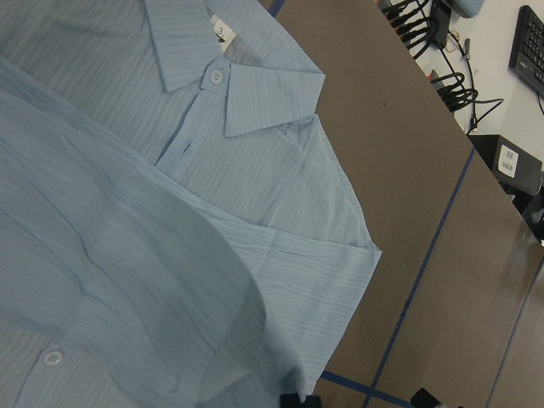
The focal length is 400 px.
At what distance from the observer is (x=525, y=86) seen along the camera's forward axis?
0.933m

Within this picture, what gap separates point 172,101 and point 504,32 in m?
0.829

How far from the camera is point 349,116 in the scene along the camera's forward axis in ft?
1.487

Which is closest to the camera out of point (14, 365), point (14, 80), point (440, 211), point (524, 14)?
point (14, 80)

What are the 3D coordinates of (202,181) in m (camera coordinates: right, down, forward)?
(-0.062, -0.022, 0.352)

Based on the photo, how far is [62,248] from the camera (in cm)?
26.6

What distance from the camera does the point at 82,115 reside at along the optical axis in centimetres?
28.8

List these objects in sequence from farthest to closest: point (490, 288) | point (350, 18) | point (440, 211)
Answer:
1. point (490, 288)
2. point (440, 211)
3. point (350, 18)

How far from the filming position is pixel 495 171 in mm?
758

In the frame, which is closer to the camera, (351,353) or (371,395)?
(351,353)

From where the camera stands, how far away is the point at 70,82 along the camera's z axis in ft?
0.920

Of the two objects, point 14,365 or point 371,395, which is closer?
point 14,365

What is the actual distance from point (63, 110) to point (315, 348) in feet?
1.135

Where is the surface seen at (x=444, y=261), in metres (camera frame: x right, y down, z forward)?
(0.268, 0.086, 0.618)

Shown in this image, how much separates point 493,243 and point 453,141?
24.1cm

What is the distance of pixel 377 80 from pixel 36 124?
0.365m

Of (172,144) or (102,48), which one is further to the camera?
(172,144)

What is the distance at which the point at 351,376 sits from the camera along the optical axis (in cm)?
51.6

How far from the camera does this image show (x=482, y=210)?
0.671m

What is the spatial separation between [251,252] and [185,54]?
189mm

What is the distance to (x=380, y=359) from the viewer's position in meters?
0.549

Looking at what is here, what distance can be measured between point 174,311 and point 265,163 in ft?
0.601

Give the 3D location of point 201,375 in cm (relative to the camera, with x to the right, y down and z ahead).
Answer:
(-4.3, 10.2, 24.0)
